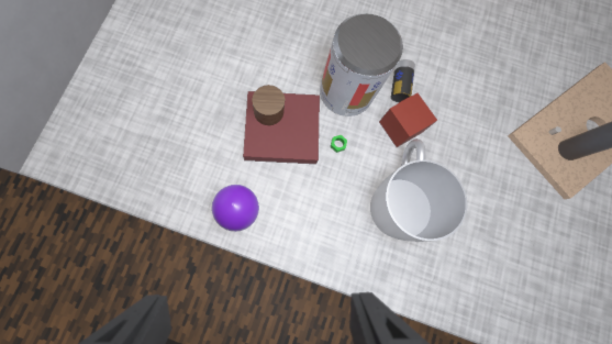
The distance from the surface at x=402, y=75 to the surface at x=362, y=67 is 12.4 centimetres.
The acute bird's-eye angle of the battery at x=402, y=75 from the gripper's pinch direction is 78 degrees.
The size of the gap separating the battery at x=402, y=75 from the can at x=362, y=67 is 2.1 centimetres.
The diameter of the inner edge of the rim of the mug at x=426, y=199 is 8.2 centimetres.
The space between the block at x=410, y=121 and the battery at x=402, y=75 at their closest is 0.5 centimetres.
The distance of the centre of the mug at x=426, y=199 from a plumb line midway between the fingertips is 18.2 centimetres.
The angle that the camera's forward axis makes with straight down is 15 degrees.
